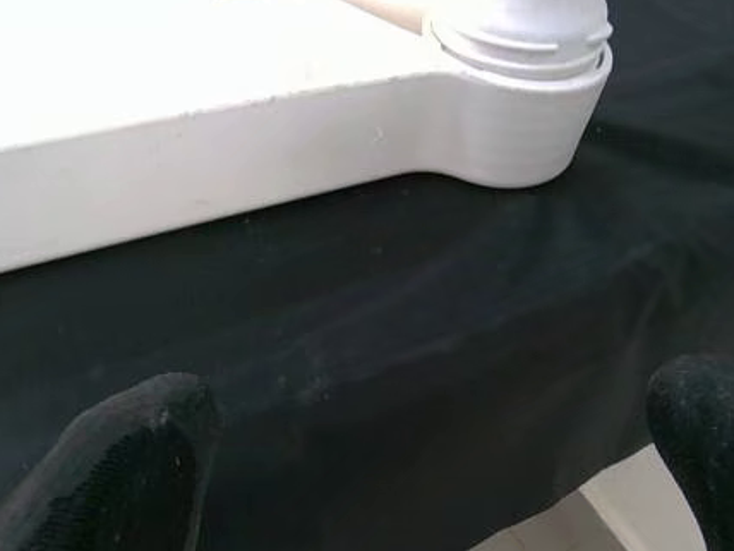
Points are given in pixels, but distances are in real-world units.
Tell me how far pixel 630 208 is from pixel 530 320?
0.212 feet

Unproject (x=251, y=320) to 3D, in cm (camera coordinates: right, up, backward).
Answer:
(-3.1, -1.2, -18.5)

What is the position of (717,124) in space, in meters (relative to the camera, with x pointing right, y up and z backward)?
(0.138, 0.060, -0.271)

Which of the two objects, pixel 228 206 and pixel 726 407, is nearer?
pixel 726 407

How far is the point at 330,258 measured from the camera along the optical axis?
20.4cm

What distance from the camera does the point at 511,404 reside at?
0.203 meters

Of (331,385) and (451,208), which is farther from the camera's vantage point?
(451,208)

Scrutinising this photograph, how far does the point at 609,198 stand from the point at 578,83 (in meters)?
0.044

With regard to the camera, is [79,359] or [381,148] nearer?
[79,359]

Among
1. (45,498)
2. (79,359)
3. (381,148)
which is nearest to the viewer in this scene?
(45,498)

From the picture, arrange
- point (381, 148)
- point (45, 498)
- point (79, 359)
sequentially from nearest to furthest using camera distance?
point (45, 498) → point (79, 359) → point (381, 148)

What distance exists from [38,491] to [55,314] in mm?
121

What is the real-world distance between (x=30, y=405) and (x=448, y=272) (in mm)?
115

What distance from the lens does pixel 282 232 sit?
210mm

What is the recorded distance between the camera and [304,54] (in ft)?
0.664

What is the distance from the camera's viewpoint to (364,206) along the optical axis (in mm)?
221

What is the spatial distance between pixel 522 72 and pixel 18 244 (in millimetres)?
149

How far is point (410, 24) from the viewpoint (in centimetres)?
21.4

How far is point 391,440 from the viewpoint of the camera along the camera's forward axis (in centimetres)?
18.6

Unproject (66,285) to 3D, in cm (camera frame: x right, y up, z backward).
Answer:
(-8.0, -0.3, -18.6)

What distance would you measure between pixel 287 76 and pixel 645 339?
0.453 ft

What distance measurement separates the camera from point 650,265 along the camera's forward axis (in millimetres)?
214

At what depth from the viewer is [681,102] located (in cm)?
28.1
